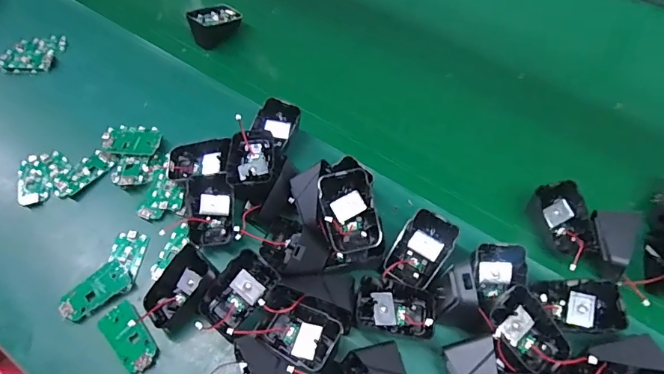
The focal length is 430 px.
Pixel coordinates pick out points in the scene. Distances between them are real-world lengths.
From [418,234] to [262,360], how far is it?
17.9cm

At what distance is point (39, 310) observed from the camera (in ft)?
1.272

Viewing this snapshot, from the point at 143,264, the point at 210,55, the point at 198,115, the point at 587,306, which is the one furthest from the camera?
the point at 210,55

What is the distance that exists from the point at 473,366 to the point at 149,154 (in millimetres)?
386

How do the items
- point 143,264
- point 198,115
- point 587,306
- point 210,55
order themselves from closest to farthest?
point 587,306
point 143,264
point 198,115
point 210,55

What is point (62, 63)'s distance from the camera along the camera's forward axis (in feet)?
1.877

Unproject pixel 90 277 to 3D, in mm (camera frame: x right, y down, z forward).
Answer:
(-226, 85, 396)

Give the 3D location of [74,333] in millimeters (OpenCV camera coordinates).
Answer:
(-227, 130, 372)

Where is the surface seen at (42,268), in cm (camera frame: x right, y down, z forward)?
(-28.2, 8.0, 41.3)

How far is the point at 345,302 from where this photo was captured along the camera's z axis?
35.1 cm

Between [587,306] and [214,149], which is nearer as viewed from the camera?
[587,306]

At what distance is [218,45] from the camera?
61.1cm

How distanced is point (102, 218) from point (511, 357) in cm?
40.5

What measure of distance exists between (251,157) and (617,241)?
35.6cm

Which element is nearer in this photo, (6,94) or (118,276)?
(118,276)

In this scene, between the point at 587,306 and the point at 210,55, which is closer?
the point at 587,306

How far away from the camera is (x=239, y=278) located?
0.380m

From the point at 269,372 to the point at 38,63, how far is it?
512 millimetres

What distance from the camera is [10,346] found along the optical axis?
37.6cm

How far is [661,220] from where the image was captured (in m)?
0.440

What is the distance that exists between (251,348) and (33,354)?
19.9 cm

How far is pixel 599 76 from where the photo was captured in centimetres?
64.7

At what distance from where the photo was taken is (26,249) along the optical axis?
0.423 meters
